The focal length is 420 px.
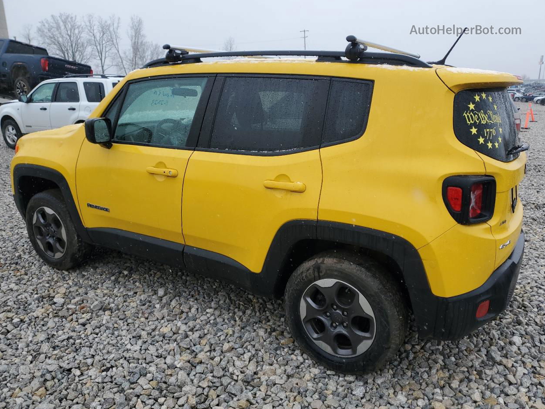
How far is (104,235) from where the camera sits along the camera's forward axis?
3402 millimetres

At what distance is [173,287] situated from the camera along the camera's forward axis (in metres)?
3.58

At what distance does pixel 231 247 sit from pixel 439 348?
5.06ft

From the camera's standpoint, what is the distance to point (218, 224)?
106 inches

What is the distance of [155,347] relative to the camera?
2810 millimetres

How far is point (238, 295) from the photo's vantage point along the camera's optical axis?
3.45 metres

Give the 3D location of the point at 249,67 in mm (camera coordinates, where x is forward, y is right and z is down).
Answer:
(2665, -145, -875)

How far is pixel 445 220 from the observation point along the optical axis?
201 cm

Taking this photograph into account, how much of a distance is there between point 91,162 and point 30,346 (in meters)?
1.39

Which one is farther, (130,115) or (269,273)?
(130,115)

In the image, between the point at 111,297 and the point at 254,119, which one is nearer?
the point at 254,119

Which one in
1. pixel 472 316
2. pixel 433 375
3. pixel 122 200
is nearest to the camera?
pixel 472 316

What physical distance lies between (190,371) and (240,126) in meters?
1.56

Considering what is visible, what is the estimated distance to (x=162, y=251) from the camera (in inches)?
121

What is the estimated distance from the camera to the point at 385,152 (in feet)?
7.06

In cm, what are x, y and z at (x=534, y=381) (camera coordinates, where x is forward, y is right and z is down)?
(249, 156, 105)

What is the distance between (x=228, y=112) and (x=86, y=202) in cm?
152

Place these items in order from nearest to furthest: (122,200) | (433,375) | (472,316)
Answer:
1. (472,316)
2. (433,375)
3. (122,200)

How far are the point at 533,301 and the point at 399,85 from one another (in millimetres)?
2348

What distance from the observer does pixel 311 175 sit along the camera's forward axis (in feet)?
7.63

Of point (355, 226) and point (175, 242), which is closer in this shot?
point (355, 226)

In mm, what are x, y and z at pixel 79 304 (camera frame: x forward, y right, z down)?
(3350, -1547, 798)

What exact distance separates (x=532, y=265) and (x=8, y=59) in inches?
563
